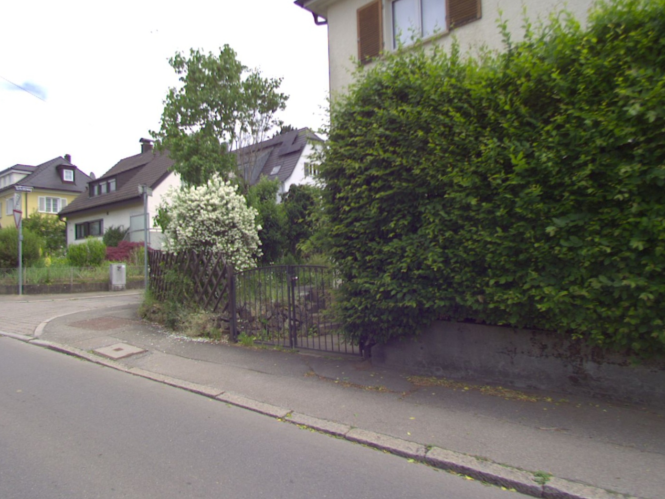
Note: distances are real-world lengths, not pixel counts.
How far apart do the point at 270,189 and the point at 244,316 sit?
6967mm

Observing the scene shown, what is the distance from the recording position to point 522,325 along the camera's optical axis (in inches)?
191

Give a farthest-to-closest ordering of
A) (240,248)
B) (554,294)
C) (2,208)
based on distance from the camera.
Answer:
(2,208), (240,248), (554,294)

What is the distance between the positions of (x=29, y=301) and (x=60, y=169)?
98.4 feet

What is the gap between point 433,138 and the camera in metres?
5.11

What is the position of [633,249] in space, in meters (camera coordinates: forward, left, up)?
(4.14, -2.41, 0.00)

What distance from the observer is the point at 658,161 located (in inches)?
158

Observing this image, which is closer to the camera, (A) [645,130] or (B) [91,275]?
(A) [645,130]

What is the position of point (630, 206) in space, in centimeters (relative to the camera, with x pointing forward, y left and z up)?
(421, -243, 35)

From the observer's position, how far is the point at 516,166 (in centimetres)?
466

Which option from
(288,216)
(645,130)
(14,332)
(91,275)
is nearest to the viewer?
(645,130)

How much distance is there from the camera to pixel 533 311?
15.3ft

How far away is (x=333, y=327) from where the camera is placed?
33.5 ft

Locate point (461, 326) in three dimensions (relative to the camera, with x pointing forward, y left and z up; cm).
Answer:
(522, -135, -79)

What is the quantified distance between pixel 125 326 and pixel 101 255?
1181 cm

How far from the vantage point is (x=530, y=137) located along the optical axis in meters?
4.57

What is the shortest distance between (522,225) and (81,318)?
414 inches

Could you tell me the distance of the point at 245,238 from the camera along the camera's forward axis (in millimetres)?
8293

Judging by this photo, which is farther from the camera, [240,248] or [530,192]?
[240,248]

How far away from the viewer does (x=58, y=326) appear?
10.00m

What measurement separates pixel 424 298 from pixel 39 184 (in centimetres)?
4333

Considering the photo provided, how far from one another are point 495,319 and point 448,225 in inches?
40.5

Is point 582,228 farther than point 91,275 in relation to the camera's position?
No
